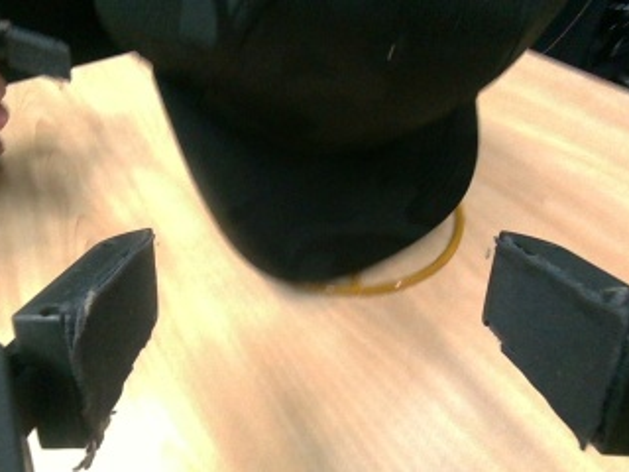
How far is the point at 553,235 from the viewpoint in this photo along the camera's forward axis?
28.7 cm

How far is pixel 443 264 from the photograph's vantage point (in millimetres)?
264

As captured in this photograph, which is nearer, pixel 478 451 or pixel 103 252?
pixel 103 252

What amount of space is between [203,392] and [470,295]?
0.513 ft

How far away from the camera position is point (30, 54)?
269 mm

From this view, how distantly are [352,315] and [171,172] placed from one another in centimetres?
18.5

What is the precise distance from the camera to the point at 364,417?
0.659ft

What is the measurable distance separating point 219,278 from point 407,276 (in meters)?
0.112

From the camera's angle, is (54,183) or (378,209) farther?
(54,183)

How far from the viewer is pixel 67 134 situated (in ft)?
1.185

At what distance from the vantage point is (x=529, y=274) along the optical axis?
0.278 feet

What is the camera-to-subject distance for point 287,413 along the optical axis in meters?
0.200

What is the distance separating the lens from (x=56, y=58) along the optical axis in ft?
0.886

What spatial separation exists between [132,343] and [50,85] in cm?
45.5

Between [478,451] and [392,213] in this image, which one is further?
[392,213]

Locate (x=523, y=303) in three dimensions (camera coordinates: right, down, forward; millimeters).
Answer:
(41, 13, 87)

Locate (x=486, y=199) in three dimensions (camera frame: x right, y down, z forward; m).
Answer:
(0.120, -0.026, 0.311)

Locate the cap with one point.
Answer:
(325, 118)
